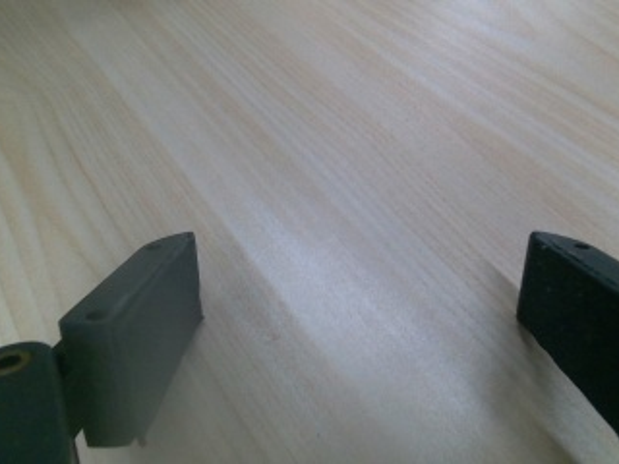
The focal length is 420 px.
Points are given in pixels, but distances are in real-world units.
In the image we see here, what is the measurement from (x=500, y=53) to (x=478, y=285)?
0.091 meters

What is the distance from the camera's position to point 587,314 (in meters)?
0.071

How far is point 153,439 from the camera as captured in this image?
0.092 meters

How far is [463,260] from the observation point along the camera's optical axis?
110 millimetres

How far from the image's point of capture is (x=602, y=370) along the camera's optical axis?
0.068 meters

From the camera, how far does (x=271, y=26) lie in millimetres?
159

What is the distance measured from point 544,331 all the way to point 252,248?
72 mm

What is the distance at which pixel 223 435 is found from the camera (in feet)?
0.302

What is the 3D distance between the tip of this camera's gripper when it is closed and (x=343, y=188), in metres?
0.022

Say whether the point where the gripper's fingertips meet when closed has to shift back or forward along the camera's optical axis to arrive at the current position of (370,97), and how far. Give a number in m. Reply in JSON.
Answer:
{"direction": "forward", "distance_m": 0.027}

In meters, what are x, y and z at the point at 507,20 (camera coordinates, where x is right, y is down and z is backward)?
(0.075, -0.080, -0.156)

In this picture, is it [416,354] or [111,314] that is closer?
[111,314]

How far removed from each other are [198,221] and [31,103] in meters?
0.078

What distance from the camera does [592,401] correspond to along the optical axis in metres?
0.070

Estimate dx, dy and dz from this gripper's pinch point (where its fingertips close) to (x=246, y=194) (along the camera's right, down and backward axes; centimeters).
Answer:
(-3.0, -1.7, -1.0)

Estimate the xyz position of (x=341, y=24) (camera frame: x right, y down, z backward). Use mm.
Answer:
(12, -79, -158)

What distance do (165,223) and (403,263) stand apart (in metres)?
0.066

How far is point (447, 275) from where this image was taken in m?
0.108

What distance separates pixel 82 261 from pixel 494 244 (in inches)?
4.36

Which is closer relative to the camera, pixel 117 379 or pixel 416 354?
pixel 117 379

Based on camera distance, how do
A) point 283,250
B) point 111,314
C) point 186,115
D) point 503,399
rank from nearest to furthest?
point 111,314, point 503,399, point 283,250, point 186,115

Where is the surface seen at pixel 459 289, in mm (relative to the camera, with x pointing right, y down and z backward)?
(38, 15, -106)

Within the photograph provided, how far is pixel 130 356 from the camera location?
0.209 feet

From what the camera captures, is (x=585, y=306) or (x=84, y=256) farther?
(x=84, y=256)

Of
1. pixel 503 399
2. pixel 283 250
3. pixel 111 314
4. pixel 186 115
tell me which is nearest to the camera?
pixel 111 314

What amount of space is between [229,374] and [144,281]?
0.127ft

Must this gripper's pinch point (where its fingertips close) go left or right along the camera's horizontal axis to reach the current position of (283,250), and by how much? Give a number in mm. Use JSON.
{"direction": "left", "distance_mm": 19}
